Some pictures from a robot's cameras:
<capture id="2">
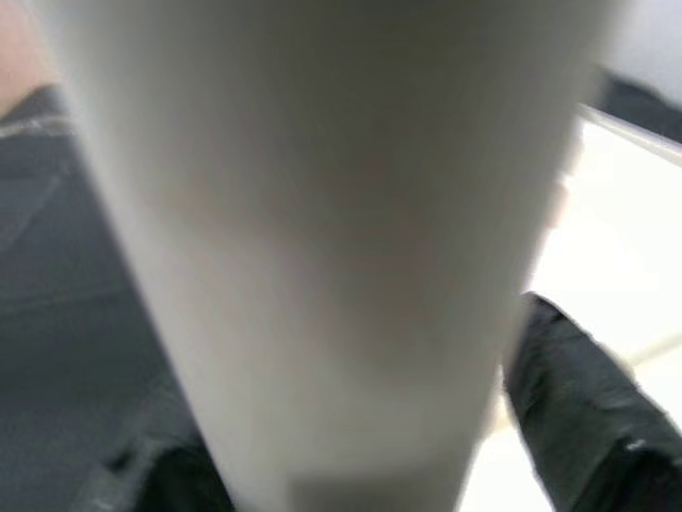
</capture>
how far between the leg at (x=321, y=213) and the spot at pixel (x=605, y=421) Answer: Roughly 5.3 cm.
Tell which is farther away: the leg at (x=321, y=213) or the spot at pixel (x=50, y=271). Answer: Farther: the spot at pixel (x=50, y=271)
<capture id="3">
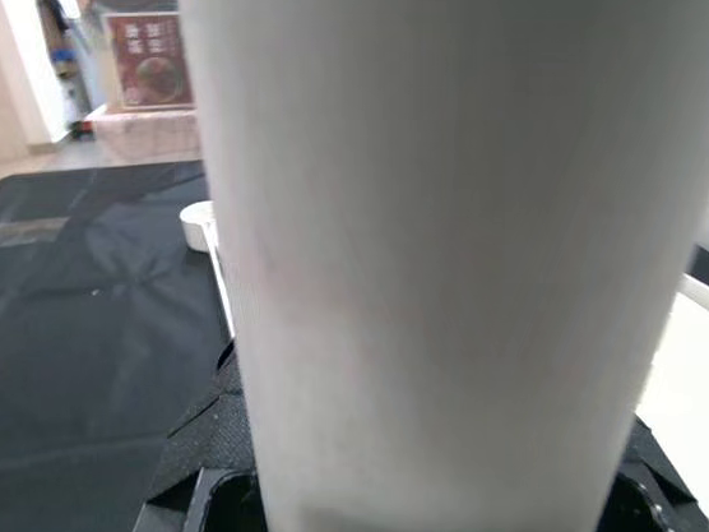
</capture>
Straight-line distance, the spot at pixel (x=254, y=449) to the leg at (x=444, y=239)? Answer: My estimate is 3.9 cm.
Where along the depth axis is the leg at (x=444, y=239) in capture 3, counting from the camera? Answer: Estimated at 4.5 cm.
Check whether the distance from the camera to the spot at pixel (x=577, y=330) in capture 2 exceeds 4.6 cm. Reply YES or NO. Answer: YES.
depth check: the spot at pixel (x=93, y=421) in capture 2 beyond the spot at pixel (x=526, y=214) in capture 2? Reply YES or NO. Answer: YES.
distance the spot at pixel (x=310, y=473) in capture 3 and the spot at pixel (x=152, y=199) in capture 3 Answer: It comes to 63.8 cm.
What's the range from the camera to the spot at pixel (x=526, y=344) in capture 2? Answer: About 7.8 cm from the camera.
